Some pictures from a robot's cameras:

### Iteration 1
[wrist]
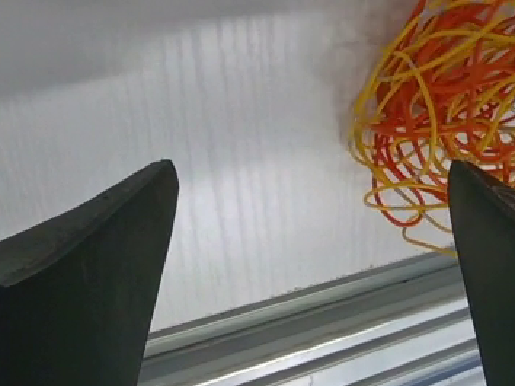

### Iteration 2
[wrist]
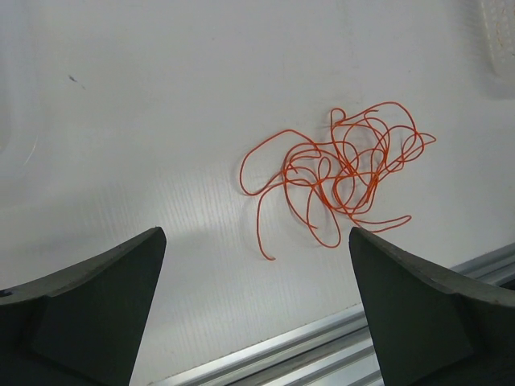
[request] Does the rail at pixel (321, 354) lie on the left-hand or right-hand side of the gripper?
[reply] Right.
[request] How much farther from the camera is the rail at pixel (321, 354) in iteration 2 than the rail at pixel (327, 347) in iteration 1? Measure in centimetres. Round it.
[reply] 5 centimetres.
